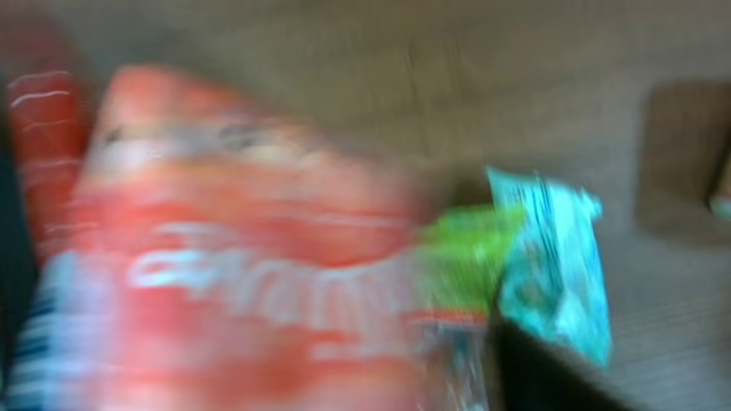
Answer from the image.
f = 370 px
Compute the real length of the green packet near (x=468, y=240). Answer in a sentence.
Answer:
Measured along its longest side, the green packet near (x=468, y=240) is about 7.7 cm.
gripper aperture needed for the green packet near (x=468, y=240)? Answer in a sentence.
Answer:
The green packet near (x=468, y=240) measures 5.2 cm across.
